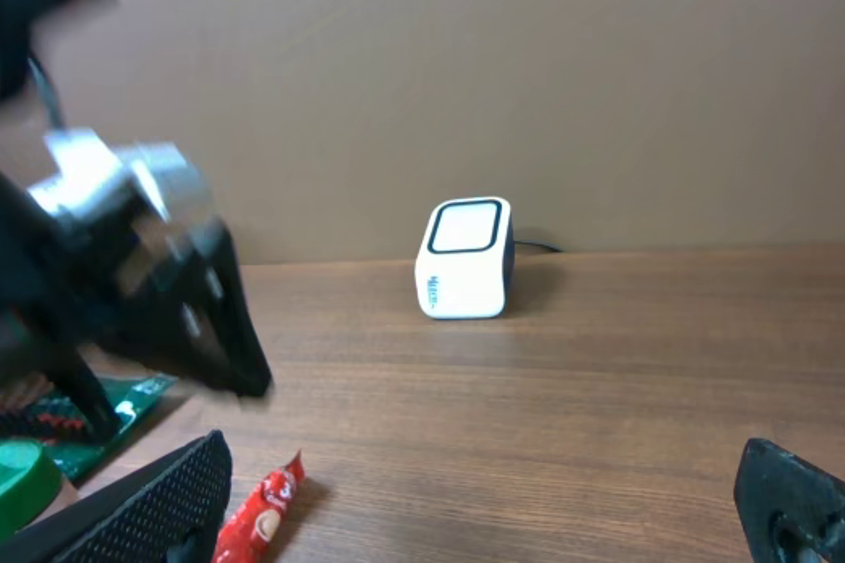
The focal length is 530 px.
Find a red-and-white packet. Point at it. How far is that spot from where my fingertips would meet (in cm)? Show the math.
Where the fingertips would meet: at (482, 462), depth ≈ 9.5 cm
Red-and-white packet: at (246, 536), depth ≈ 29.8 cm
Forward = object depth - fingertip depth = 29.8 - 9.5 = 20.3 cm
Right of the fingertips ≈ -13.5 cm
Down from the fingertips ≈ 11.8 cm
Straight-line distance = √(forward² + right² + down²) = √(20.3² + (-13.5)² + 11.8²) = 27.1 cm
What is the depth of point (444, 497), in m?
0.330
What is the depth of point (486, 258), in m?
0.512
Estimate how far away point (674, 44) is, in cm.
51.9
